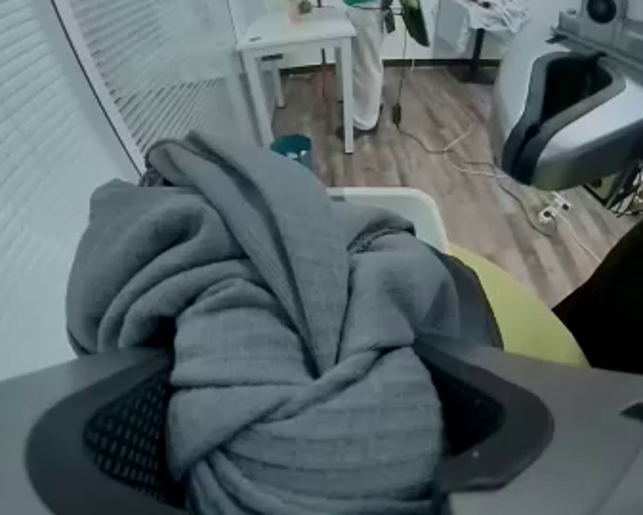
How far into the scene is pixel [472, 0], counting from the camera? 176.3 centimeters
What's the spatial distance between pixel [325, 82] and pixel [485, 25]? 153.0 centimeters
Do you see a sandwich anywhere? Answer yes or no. no
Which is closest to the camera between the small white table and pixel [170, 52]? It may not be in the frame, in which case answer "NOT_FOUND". pixel [170, 52]
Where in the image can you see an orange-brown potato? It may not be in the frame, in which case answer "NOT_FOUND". NOT_FOUND
